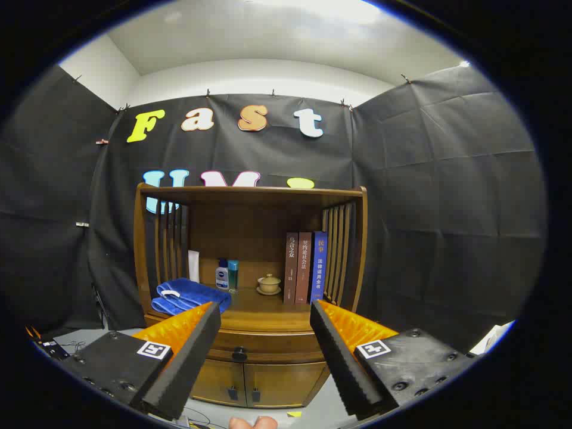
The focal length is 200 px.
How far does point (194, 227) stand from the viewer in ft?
2.344

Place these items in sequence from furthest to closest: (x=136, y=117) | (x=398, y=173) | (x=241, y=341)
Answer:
1. (x=136, y=117)
2. (x=398, y=173)
3. (x=241, y=341)

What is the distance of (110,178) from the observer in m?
0.917

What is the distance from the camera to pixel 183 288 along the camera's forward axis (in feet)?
1.535

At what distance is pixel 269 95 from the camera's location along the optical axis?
119.4cm

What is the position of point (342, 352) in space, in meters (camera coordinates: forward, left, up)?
(0.067, -0.029, -0.074)

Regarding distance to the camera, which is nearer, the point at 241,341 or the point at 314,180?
the point at 241,341

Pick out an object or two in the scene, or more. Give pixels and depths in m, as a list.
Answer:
- drawer [269, 342]: 0.374 m
- wooden cabinet [251, 285]: 0.717 m
- white card [193, 265]: 0.626 m
- folded blue towel [187, 295]: 0.436 m

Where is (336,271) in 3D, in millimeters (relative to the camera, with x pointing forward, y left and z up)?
(550, -156, -193)

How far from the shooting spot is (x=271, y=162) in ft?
3.673

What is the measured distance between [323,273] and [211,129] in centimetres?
115.7

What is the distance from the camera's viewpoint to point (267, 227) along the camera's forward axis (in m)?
0.743

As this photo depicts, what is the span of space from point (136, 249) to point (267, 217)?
486mm

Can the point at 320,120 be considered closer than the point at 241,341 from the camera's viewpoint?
No

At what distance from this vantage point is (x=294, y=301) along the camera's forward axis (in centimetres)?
56.7

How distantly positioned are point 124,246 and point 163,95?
1426 millimetres

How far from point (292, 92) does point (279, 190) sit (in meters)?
1.318

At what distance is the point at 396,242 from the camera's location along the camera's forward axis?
0.874 m
